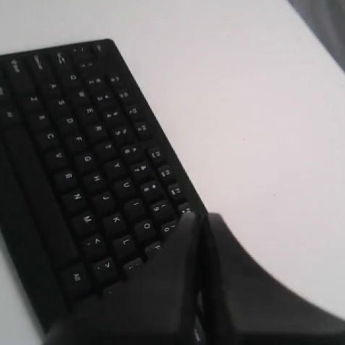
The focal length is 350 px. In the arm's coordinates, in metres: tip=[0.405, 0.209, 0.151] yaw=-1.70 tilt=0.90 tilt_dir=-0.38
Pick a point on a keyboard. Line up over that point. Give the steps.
Keyboard: pixel (61, 144)
Spot straight below the gripper: (121, 310)
Error right in the image ~ -0.065 m
Error up in the image ~ 0.121 m
Image right, in the arm's axes = (cos(yaw), sin(yaw)) = (cos(-1.70), sin(-1.70)) = (-0.129, -0.992)
Image up, in the arm's axes = (-sin(yaw), cos(yaw)) = (0.992, -0.129)
Move = error right * image right + error up * image up = -0.065 * (-0.129, -0.992) + 0.121 * (0.992, -0.129) = (0.128, 0.049) m
Goal = tip + move = (0.405, 0.209) + (0.128, 0.049) = (0.533, 0.258) m
Distance to move = sqrt(0.128**2 + 0.049**2) = 0.137 m
Already lined up (within 0.02 m)? 0.137 >= 0.02, so no
